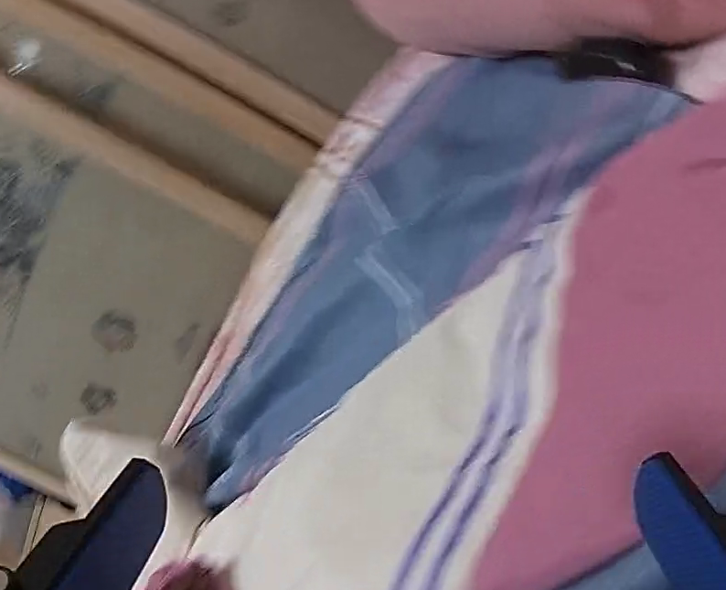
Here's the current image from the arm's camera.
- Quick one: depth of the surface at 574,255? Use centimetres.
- 24.0 cm
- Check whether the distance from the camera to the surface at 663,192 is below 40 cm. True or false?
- true
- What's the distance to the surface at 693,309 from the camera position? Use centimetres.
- 16.7 cm
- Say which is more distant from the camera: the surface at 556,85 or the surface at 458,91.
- the surface at 458,91
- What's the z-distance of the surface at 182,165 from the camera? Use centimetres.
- 98.2 cm
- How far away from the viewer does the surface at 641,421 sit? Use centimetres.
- 16.9 cm
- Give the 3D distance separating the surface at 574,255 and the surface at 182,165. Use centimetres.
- 88.6 cm
